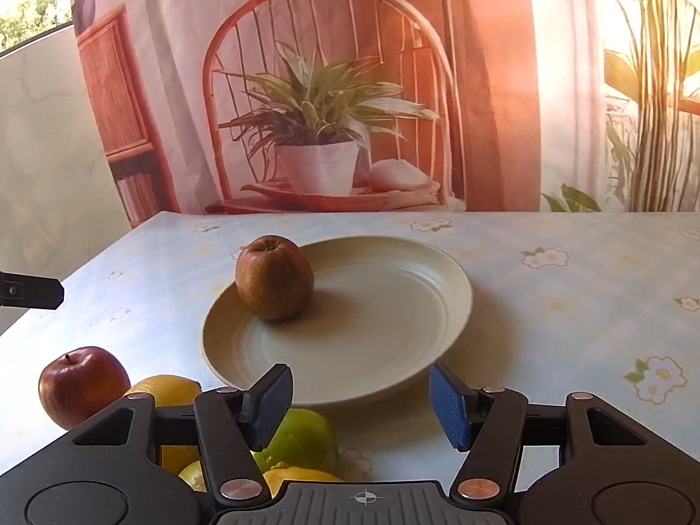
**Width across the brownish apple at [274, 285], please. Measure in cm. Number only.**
5.8

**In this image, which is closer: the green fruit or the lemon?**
green fruit

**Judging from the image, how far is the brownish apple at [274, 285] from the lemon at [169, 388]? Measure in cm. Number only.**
11.7

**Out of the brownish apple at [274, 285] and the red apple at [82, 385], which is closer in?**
red apple

